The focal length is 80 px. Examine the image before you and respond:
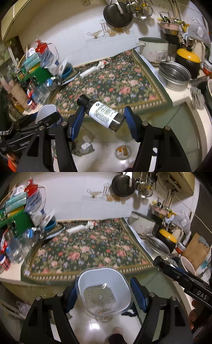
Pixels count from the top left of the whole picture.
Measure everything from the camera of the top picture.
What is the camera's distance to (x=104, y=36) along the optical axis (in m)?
0.597

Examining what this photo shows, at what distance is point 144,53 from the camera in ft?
1.631

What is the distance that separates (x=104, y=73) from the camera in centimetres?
60.2

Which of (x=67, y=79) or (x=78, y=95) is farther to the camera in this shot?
(x=67, y=79)

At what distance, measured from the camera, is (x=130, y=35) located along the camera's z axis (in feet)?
1.892

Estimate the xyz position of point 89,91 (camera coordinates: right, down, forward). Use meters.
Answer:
(-0.087, 0.027, 0.476)

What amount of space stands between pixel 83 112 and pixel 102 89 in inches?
13.89

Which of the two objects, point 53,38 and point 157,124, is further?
point 53,38

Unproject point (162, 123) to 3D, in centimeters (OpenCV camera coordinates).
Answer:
(45.2, 28.3, 47.1)

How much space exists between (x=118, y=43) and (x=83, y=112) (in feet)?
2.293

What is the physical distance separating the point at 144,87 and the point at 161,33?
640 mm

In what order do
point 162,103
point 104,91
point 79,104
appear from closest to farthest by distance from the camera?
point 79,104, point 162,103, point 104,91

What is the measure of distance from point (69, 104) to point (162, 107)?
1.576 feet

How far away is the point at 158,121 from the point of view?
1.427 ft

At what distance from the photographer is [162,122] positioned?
0.453 meters

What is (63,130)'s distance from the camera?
63 mm

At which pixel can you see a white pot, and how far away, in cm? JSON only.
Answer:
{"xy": [153, 48], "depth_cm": 41.3}

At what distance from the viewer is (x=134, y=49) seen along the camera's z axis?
612mm

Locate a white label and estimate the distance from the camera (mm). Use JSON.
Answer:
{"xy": [102, 114], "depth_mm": 106}
